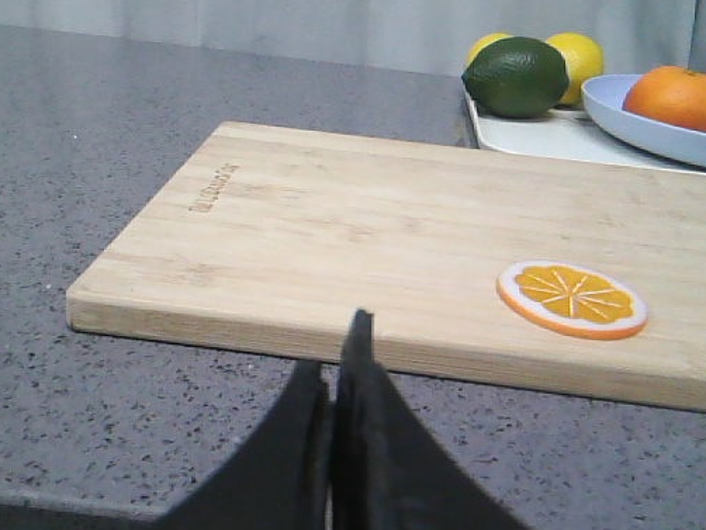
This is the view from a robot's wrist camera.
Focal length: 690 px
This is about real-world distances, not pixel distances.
Prompt: Between the spot at 400,402 and the spot at 127,430, what's the distance?
Response: Approx. 142 millimeters

Prompt: Is the spot at 409,399 less than 450 millimeters away from where the picture was taken? Yes or no?
Response: Yes

Prompt: What's the camera depth reading for the spot at 598,184?
Response: Approx. 421 millimeters

Prompt: Range to the spot at 400,402?
Response: Approx. 101 millimeters

Prompt: Based on this photo, what's the distance between the spot at 380,315 and the spot at 28,173?
Response: Approx. 248 millimeters

Prompt: Between the spot at 127,430 and the spot at 28,173, what's closest to the camera?
Response: The spot at 127,430

Prompt: Would the spot at 380,315 be more than 120 millimeters from the camera in this shot? Yes or no?
Response: Yes

